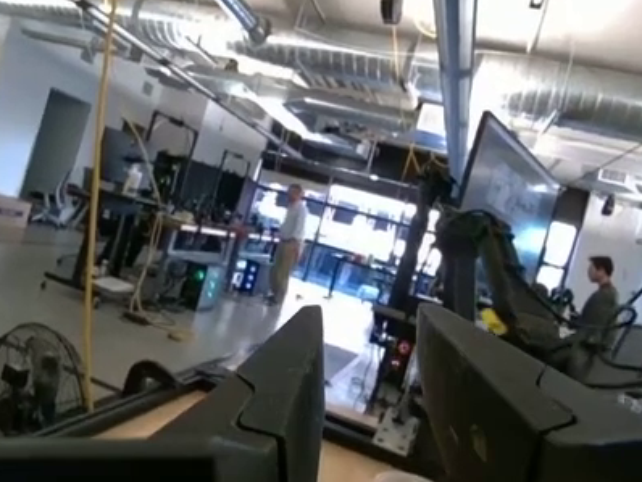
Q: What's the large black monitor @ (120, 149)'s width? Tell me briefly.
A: Somewhere near 32.3 cm.
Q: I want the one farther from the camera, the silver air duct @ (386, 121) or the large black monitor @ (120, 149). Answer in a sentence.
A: The silver air duct is further away.
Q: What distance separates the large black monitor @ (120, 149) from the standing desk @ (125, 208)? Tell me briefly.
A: Straight line: 53.5 cm.
